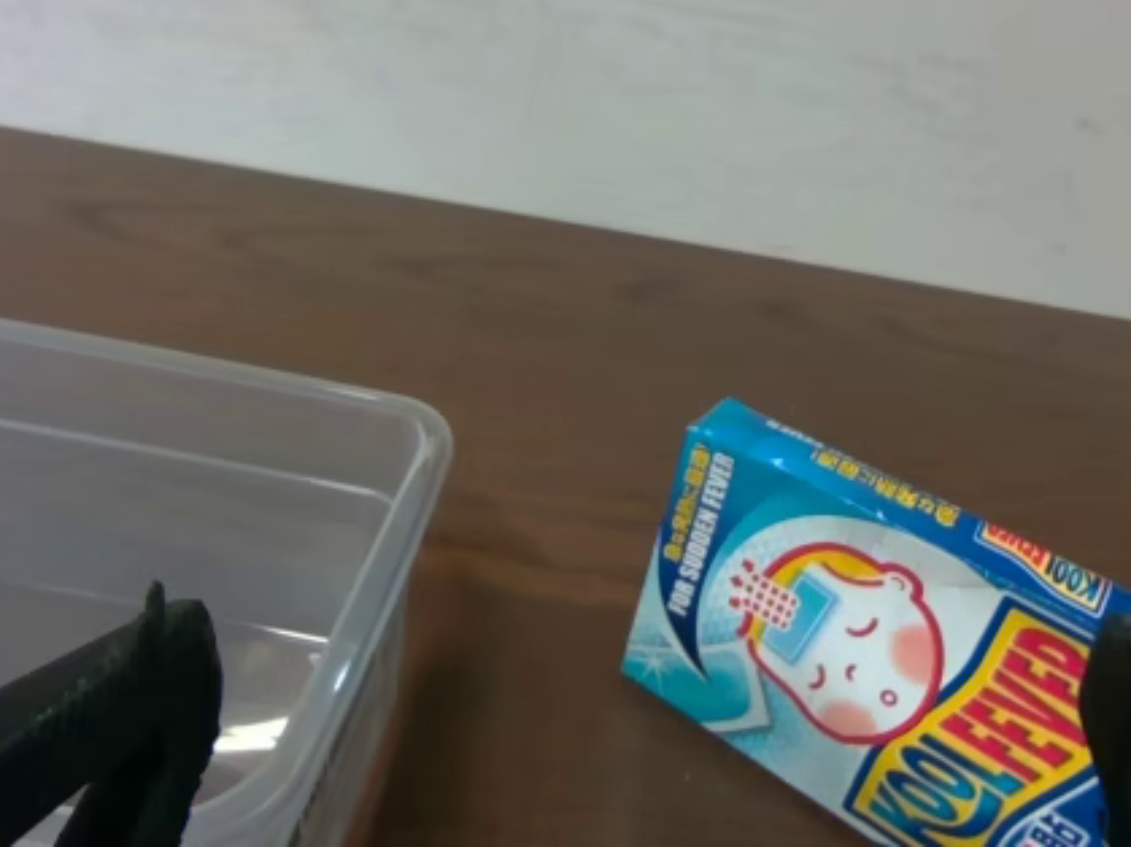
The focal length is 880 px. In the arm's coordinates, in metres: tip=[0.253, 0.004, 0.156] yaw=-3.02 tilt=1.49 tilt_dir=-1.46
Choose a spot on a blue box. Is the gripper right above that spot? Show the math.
Blue box: at (902, 646)
Where the gripper would land: below the image
Offset right in the image ≈ 0.080 m
Offset up in the image ≈ 0.101 m
Image right, in the arm's axes = (cos(yaw), sin(yaw)) = (cos(-3.02), sin(-3.02)) = (-0.993, -0.121)
Image up, in the arm's axes = (-sin(yaw), cos(yaw)) = (0.121, -0.993)
Move = offset right * image right + offset up * image up = 0.080 * (-0.993, -0.121) + 0.101 * (0.121, -0.993) = (-0.067, -0.110) m
New position = tip + move = (0.253, 0.004) + (-0.067, -0.110) = (0.186, -0.106) m
Length of the move = sqrt((-0.067)^2 + (-0.110)^2) = 0.129 m
Lined up (within 0.02 m)? 0.129 >= 0.02, so no
